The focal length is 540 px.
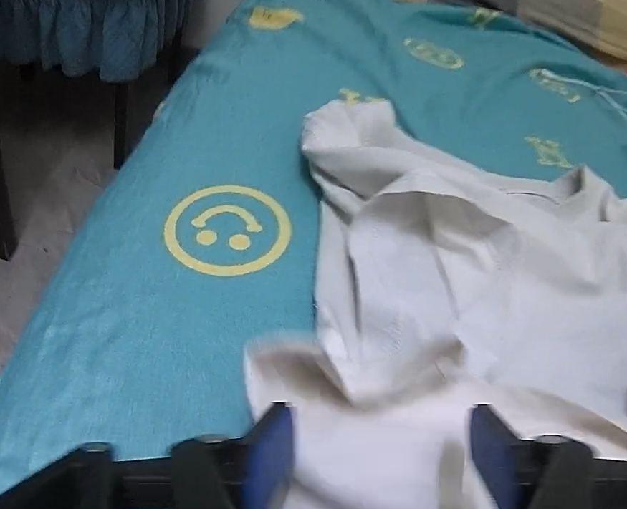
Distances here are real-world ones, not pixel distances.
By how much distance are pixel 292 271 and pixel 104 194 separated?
0.159 m

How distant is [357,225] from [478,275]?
0.071m

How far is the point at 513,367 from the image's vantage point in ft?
0.797

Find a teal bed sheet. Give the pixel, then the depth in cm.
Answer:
(127, 326), 25.0 cm

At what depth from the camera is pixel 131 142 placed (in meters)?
0.959

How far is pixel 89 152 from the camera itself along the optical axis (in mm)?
961

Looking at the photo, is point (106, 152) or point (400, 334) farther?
point (106, 152)

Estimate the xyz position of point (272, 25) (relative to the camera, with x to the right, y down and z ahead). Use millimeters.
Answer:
(-51, -256, 557)

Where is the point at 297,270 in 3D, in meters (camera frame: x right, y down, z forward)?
(-0.009, 0.009, 0.292)

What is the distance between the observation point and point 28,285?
2.373ft

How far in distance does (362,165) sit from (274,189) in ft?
0.194

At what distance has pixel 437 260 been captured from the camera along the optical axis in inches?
11.13

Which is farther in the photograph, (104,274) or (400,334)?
(104,274)

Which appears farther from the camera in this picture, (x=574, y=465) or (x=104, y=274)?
(x=104, y=274)

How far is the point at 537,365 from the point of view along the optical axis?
0.810 ft

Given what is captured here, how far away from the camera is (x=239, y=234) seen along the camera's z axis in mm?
304

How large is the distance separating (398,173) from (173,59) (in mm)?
990

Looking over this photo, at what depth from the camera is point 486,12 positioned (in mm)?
693

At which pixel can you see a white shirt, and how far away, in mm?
(521, 290), 280 mm
